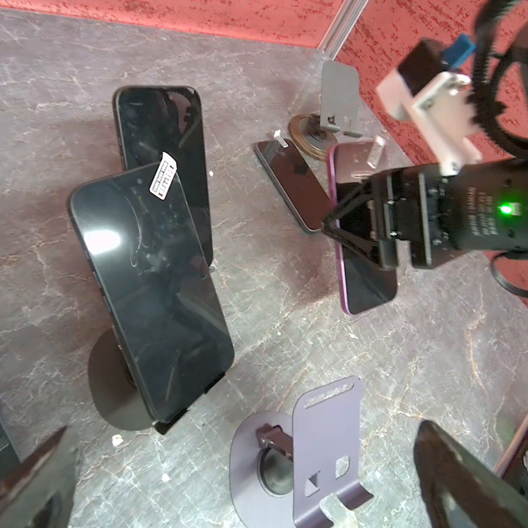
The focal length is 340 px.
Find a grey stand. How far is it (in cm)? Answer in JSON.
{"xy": [275, 506], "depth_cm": 26.5}
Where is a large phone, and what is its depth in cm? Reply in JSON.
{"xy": [136, 230], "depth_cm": 20.0}
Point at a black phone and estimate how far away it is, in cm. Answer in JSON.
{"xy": [282, 161], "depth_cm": 47.8}
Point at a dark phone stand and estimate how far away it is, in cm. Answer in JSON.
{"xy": [332, 118], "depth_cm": 49.9}
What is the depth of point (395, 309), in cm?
43.3
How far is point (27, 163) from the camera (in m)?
0.327
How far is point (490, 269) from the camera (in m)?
0.577
